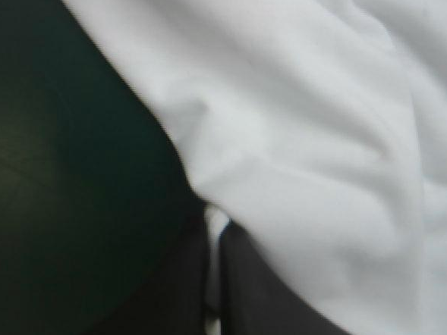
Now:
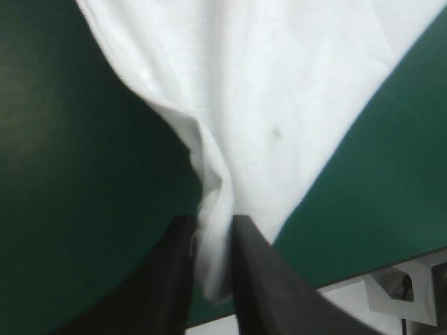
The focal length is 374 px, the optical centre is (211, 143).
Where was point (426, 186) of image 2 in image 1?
out of view
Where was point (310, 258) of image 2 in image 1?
out of view
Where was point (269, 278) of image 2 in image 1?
on the gripper
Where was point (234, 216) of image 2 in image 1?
moved
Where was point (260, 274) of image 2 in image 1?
on the gripper
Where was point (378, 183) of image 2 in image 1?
out of view
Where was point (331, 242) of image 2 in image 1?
out of view
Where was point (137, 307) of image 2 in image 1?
on the gripper
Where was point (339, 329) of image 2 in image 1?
on the gripper
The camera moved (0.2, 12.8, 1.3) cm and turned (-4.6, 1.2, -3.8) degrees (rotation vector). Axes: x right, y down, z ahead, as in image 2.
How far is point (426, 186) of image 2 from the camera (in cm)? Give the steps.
Same point in image 1: out of view, so can't triangulate
Depth ≈ 19.4 cm
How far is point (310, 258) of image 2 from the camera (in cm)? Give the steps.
Same point in image 1: out of view, so can't triangulate
Depth ≈ 19.9 cm
